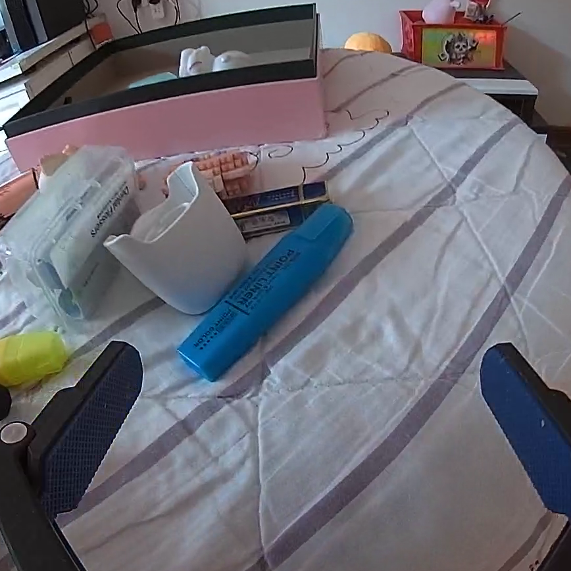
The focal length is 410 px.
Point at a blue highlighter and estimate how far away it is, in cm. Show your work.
Location: (302, 254)
Edge pixels: (250, 271), (288, 309)
Apparent size = √((288 − 250)² + (309 − 271)²) = 54 px
Real size ≈ 2.4 cm
Depth = focal length × real size ÷ apparent size = 410 × 2.4 ÷ 54 = 18.2 cm
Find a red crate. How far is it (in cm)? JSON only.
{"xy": [464, 44], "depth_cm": 113.8}
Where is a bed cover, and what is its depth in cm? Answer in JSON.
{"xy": [343, 487], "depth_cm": 11.3}
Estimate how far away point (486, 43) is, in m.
1.127
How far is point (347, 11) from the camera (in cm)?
127.8
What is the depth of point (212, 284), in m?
0.174
